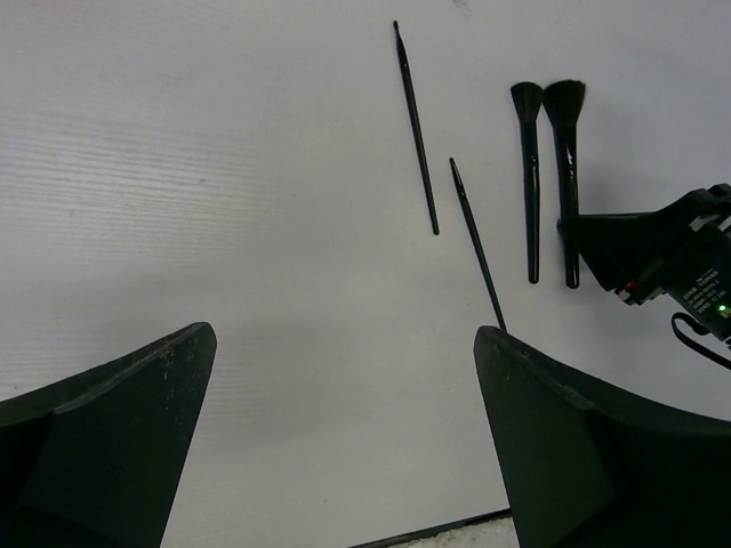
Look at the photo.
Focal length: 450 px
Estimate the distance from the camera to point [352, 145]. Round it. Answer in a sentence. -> The camera sees point [352, 145] at a depth of 32 centimeters.
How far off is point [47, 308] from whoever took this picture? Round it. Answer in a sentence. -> The range from the camera to point [47, 308] is 25 centimeters.
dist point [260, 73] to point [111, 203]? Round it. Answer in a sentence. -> The direct distance between point [260, 73] and point [111, 203] works out to 12 centimeters.
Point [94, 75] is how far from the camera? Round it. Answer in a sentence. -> By my estimate, point [94, 75] is 25 centimeters from the camera.
